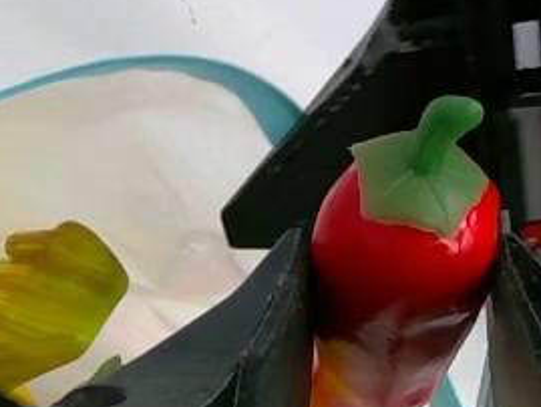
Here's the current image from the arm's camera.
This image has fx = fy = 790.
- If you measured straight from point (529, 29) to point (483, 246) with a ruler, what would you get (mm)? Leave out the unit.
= 56
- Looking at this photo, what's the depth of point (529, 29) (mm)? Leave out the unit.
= 154
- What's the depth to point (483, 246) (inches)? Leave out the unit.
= 4.9
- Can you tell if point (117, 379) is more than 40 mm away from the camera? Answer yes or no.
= yes
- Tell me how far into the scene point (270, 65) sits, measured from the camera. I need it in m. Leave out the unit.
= 0.583
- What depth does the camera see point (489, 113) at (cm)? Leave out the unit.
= 16.5
